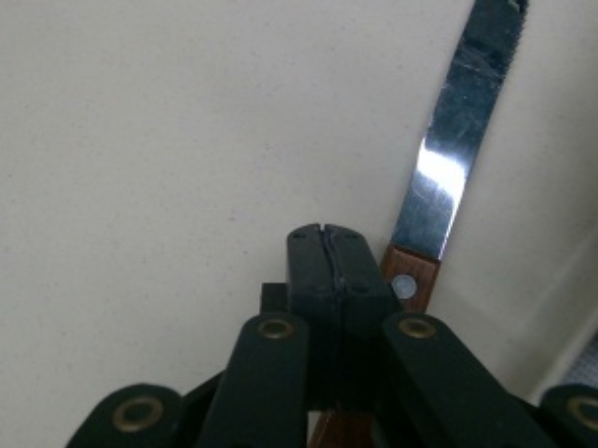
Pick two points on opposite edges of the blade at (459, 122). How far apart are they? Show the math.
True span ≈ 1.4 cm
Edge pixels: (434, 113), (484, 131)
Span in pixels = √((484 - 434)² + (131 - 113)²) = 53 px
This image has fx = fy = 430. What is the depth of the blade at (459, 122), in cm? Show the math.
Distance from the camera = focal length × true span / span in pixels = 430 × 1.4 / 53 = 11.4 cm
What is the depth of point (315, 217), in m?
0.12
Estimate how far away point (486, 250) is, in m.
0.11
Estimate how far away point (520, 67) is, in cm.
11.4
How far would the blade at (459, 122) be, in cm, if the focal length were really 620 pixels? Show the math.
Distance from the camera = focal length × true span / span in pixels = 620 × 1.4 / 53 = 16.4 cm
